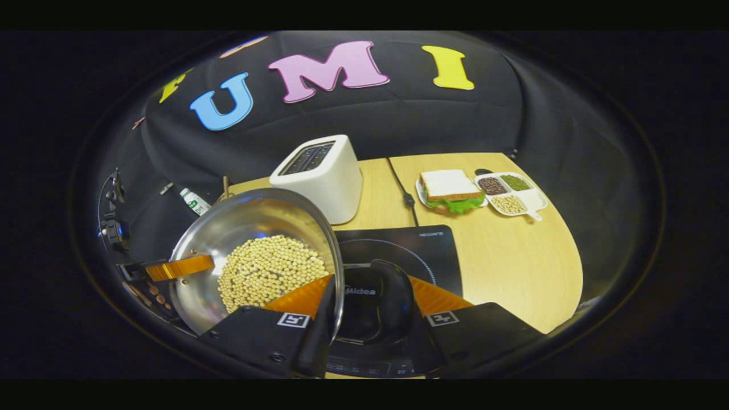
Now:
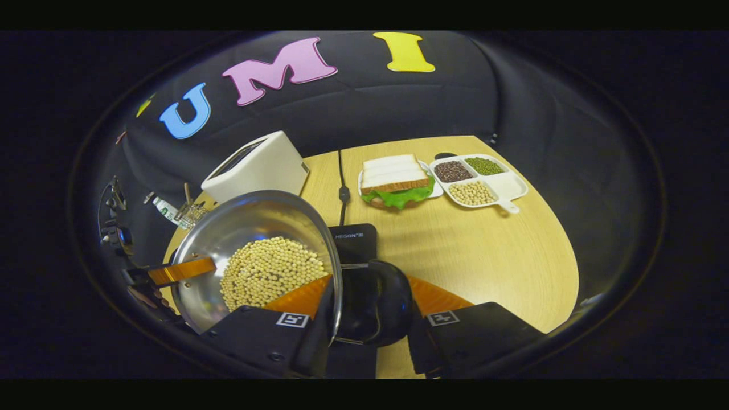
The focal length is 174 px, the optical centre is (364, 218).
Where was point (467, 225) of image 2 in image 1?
[505, 230]
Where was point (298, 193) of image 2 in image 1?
[364, 195]
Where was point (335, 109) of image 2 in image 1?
[381, 117]
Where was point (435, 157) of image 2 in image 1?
[475, 172]
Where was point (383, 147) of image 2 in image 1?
[432, 160]
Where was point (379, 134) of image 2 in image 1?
[418, 145]
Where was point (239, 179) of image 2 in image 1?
[321, 175]
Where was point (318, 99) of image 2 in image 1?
[364, 105]
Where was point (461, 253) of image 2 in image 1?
[502, 250]
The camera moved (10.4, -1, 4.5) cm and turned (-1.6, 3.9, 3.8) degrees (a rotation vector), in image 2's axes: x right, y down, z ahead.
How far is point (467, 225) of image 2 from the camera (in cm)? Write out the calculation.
In image 1: (505, 230)
Lens distortion: too large to triangulate
Depth by eye ≈ 20.4 cm
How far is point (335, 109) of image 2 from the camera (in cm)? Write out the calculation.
In image 1: (381, 117)
Lens distortion: too large to triangulate
Depth by eye ≈ 50.3 cm
